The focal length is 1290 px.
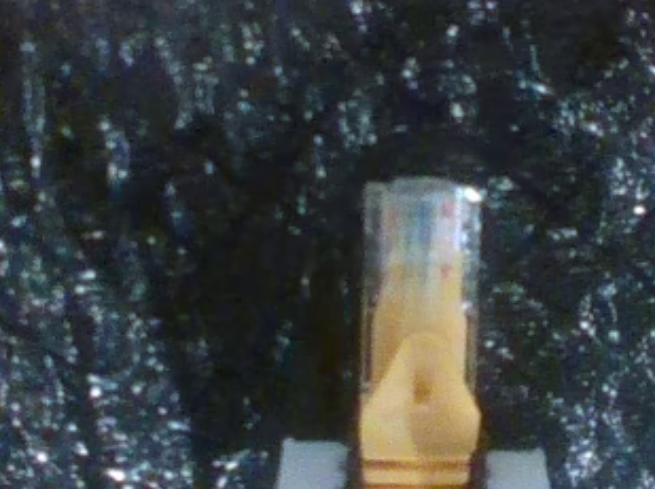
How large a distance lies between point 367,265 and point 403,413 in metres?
0.016

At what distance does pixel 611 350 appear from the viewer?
0.144 meters

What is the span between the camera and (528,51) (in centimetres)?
13.1

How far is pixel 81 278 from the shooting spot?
0.138 metres

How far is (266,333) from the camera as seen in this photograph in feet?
0.465

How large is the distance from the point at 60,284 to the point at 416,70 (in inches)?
1.71

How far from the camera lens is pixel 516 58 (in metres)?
0.131

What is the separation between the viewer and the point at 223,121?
0.430 ft

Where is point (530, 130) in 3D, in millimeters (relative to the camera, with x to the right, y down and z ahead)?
(21, -12, 134)

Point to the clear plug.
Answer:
(422, 248)

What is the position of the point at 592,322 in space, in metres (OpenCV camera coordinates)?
(0.030, 0.009, 0.143)

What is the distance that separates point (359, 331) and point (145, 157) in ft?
0.099

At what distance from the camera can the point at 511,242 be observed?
0.139 metres

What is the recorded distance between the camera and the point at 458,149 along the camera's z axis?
13.4 cm
